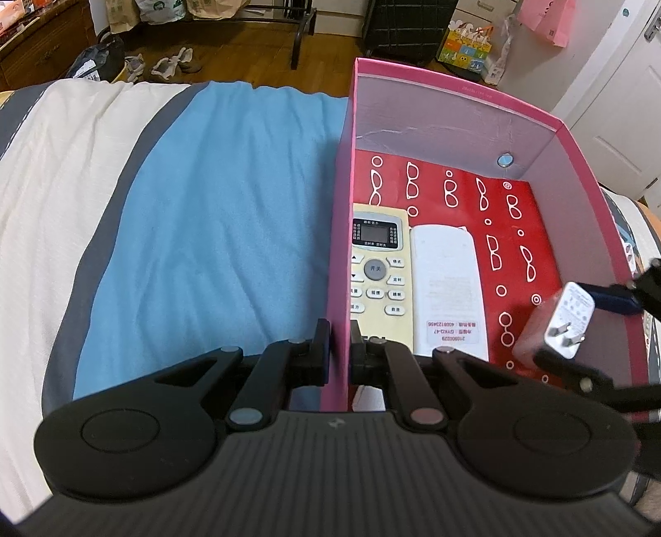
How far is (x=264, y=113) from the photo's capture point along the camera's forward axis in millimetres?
286

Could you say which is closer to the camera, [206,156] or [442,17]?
[206,156]

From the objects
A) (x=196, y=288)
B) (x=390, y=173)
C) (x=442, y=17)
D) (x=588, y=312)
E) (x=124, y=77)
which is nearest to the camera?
(x=588, y=312)

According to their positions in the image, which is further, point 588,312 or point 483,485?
point 588,312

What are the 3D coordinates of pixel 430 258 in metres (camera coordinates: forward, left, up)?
(0.202, -0.062, 0.000)

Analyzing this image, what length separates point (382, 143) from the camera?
0.820ft

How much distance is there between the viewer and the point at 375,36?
1.076 m

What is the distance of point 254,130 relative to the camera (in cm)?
27.1

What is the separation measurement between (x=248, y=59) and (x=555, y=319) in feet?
4.307

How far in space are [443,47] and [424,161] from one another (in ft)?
4.658

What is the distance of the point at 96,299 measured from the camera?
0.178 meters

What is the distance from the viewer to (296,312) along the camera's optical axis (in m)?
0.201

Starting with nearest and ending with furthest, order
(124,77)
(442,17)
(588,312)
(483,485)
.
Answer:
1. (483,485)
2. (588,312)
3. (124,77)
4. (442,17)

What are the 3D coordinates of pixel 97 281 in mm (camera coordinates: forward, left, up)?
(183, 183, -17)

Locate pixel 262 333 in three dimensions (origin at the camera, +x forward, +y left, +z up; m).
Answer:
(0.190, 0.049, -0.048)

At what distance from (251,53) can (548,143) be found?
4.095 ft

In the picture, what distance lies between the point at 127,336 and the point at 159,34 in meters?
1.598

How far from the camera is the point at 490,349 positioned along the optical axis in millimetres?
188

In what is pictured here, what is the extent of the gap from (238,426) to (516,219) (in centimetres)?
26.8

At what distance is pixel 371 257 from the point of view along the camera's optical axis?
195mm

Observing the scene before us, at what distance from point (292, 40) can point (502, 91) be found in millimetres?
1087

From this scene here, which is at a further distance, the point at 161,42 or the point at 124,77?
the point at 161,42

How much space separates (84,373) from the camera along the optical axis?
0.151 m
